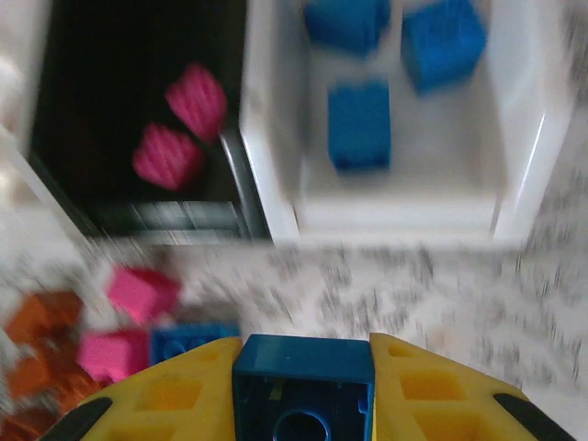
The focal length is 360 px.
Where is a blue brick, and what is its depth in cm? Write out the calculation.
Pixel: (360, 133)
Edge pixels: (359, 85), (359, 170)
Size in pixels = 170 - 85 = 85 px
True size ≈ 4.4 cm
Depth = focal length * true size / size in pixels = 360 * 4.4 / 85 = 18.6 cm
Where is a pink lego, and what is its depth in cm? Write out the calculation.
Pixel: (143, 293)
Edge pixels: (110, 286), (173, 306)
Size in pixels = sqrt((173 - 110)^2 + (306 - 286)^2) = 66 px
True size ≈ 3.9 cm
Depth = focal length * true size / size in pixels = 360 * 3.9 / 66 = 21.3 cm
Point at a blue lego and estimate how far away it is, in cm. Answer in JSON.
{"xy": [300, 388], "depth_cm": 7.9}
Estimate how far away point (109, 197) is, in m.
0.22
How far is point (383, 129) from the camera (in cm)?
18.0
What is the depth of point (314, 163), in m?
0.22
